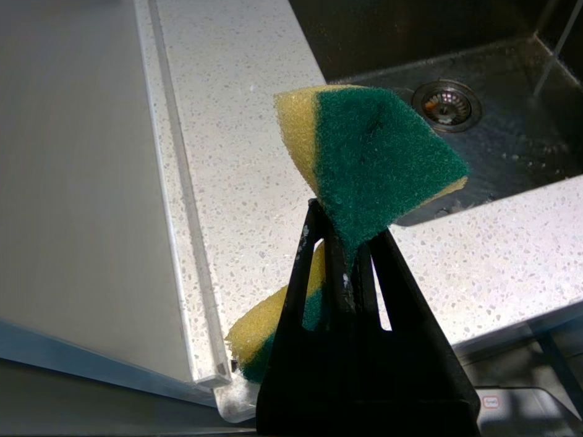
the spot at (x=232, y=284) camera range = 299 millimeters.
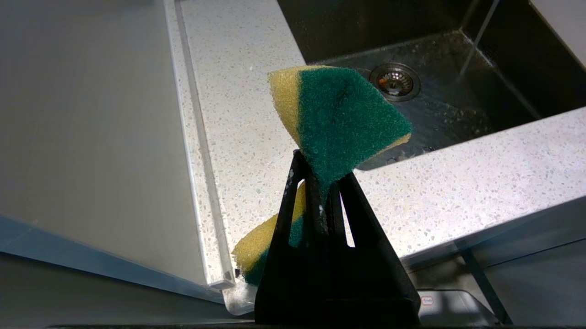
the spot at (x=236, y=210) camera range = 299 millimeters.
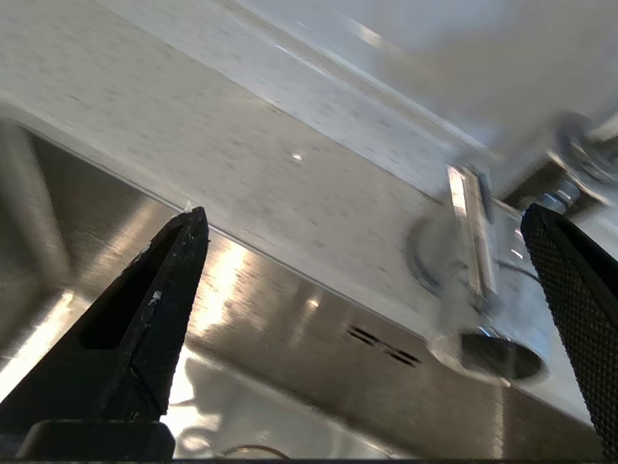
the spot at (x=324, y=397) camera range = 372 millimeters.
